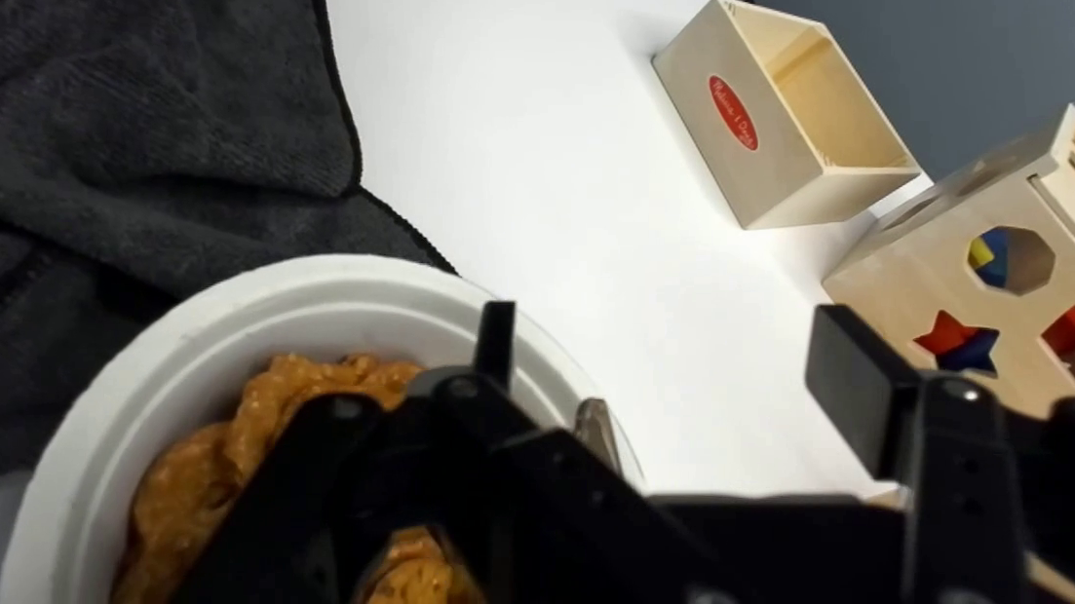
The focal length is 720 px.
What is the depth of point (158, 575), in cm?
15.8
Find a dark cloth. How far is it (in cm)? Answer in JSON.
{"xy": [132, 147], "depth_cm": 21.2}
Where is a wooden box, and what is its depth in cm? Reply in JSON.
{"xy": [808, 157], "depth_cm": 39.3}
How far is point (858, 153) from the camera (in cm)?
49.7
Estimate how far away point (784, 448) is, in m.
0.349
